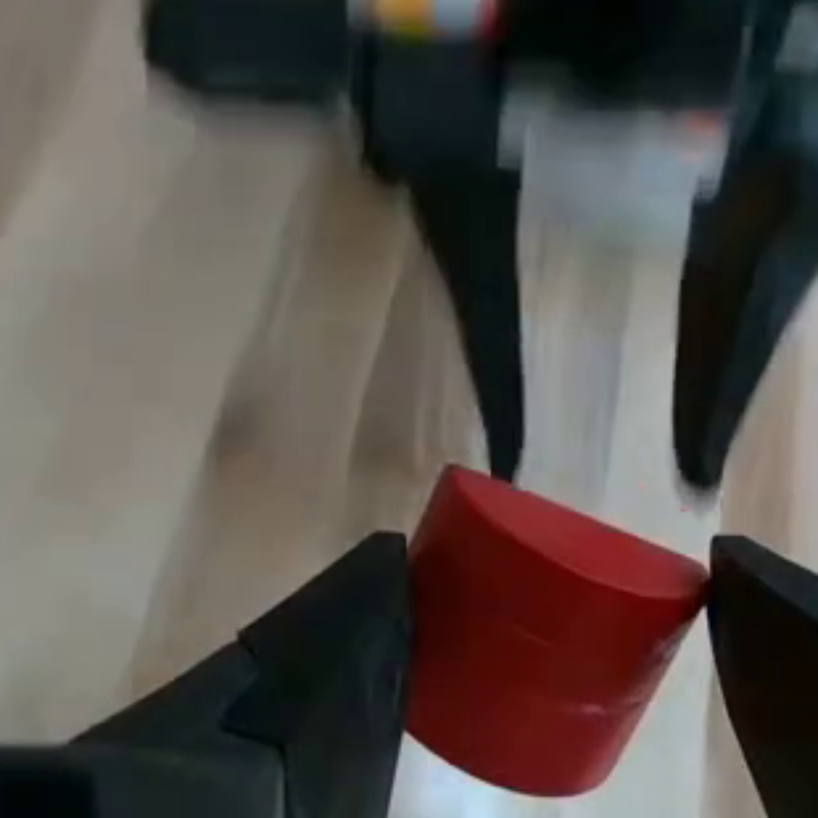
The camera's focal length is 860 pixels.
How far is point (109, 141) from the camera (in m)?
0.299
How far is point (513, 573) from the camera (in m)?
0.097
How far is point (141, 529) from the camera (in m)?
0.250
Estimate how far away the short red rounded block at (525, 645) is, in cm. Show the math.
Actual size ~ 3.4 cm
Edge pixels: (472, 774), (581, 513)
Size in the image = sqrt((581 - 472)**2 + (774 - 513)**2) = 283 px
Depth = focal length * actual size / size in the image = 860 * 3.4 / 283 = 10.3 cm
